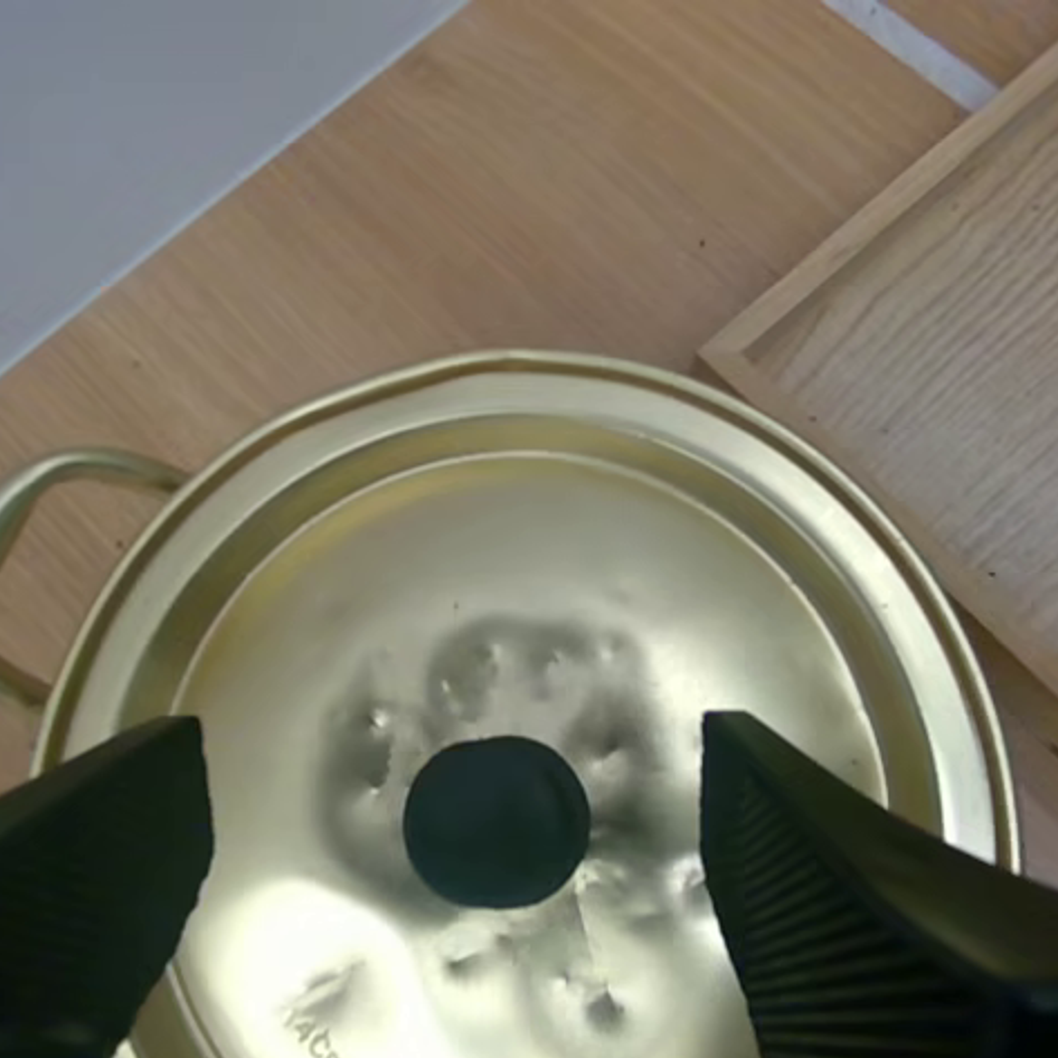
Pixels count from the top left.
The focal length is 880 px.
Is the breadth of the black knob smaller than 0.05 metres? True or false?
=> True
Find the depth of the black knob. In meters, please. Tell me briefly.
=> About 0.129 metres.
